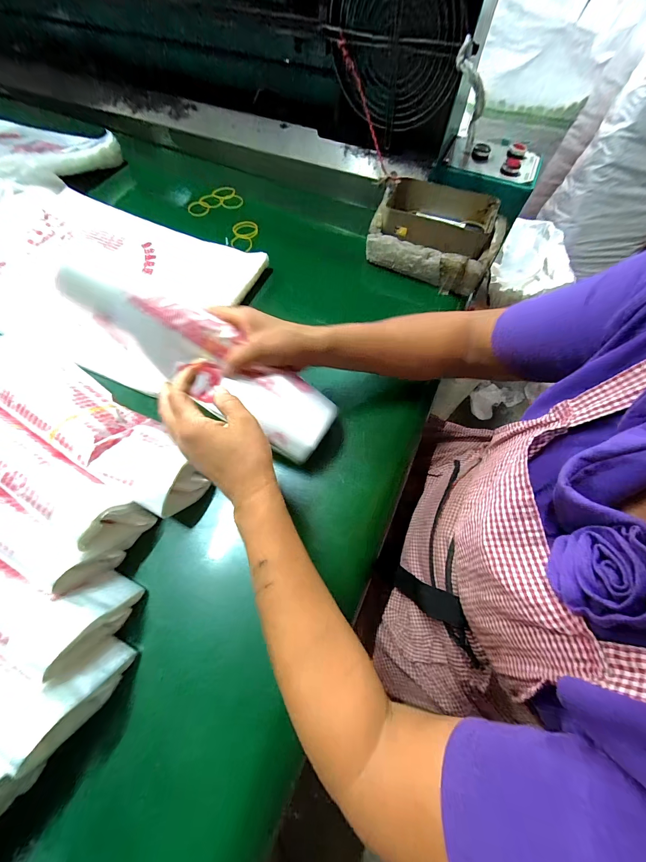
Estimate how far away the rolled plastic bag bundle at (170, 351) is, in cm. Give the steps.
Edges: (62, 265), (315, 451)
Actual span ≈ 33.8 cm
Span in the image = √((315 − 62)² + (451 − 265)²) = 314 px
Focal length ≈ 310 px
Distance from the camera = focal length × actual span / span in the image = 310 × 33.8 / 314 = 33.4 cm
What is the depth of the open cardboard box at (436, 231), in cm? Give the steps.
Edges: (377, 207), (496, 256)
Actual span ≈ 21.6 cm
Span in the image = √((496 − 377)² + (256 − 207)²) = 129 px
Distance from the camera = focal length × actual span / span in the image = 310 × 21.6 / 129 = 51.9 cm
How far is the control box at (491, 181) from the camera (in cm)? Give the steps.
Edges: (450, 149), (530, 194)
Actual span ≈ 15.8 cm
Span in the image = √((530 − 450)² + (194 − 149)²) = 92 px
Distance from the camera = focal length × actual span / span in the image = 310 × 15.8 / 92 = 53.2 cm
